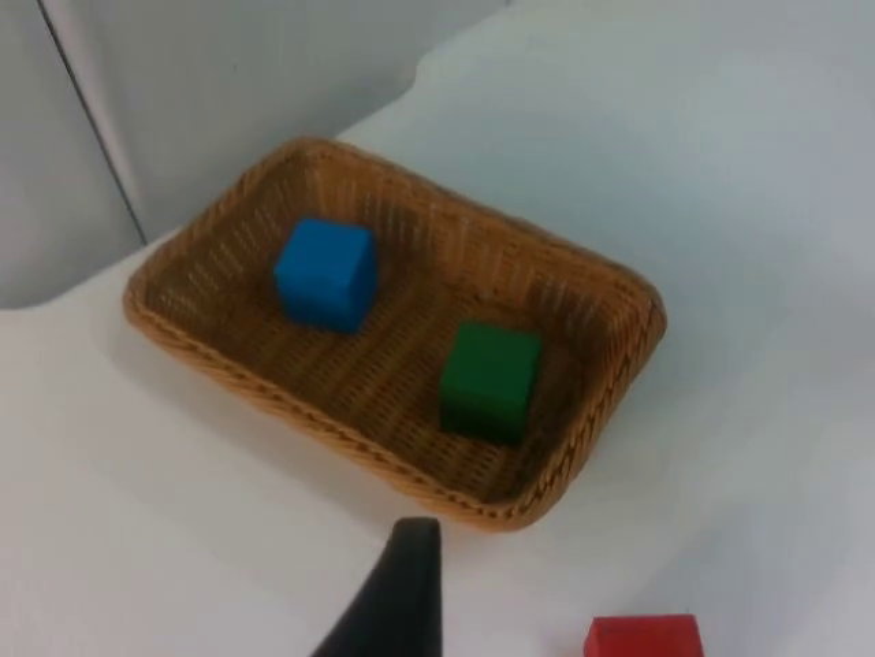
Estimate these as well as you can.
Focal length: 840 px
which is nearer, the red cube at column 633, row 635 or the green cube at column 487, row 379 The red cube
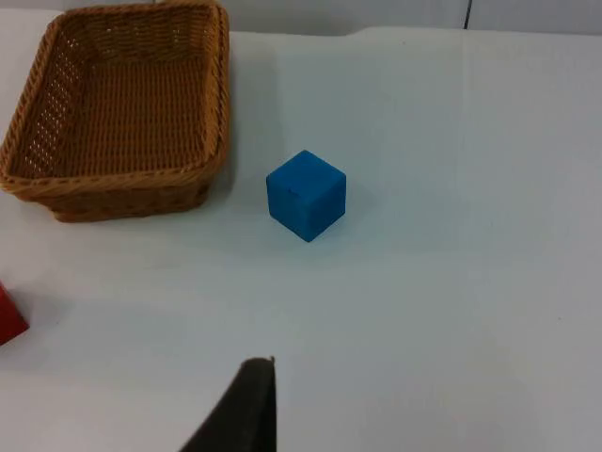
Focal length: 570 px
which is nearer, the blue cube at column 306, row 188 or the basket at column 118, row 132 The blue cube
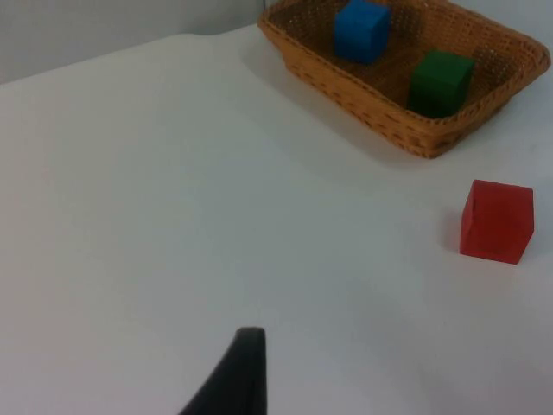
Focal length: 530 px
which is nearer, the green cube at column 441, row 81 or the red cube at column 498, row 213 The red cube
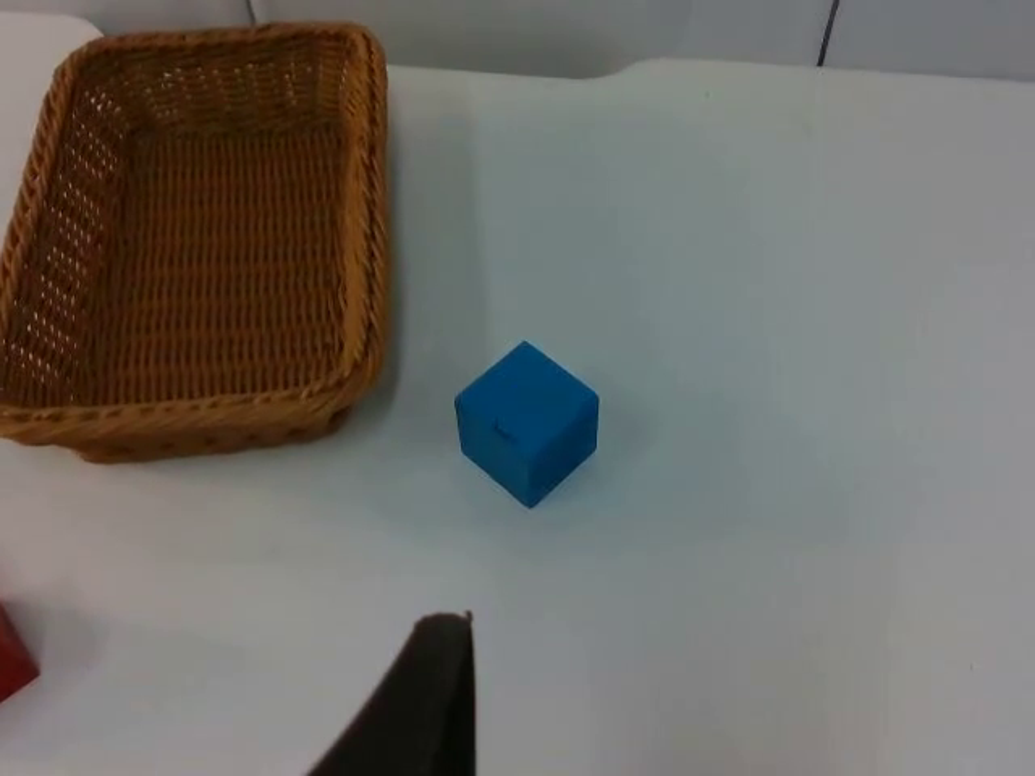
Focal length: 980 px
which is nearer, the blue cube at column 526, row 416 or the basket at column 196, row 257 The blue cube
